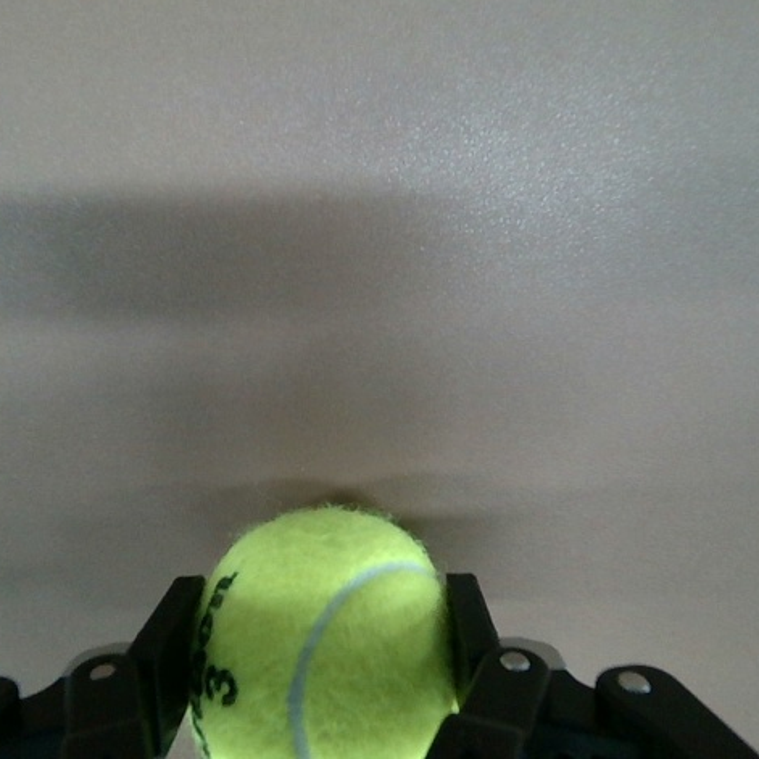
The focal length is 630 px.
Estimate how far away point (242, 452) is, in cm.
16.8
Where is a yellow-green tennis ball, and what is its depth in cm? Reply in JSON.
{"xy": [324, 655], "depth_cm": 12.0}
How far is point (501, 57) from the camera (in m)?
0.145
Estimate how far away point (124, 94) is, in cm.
14.6
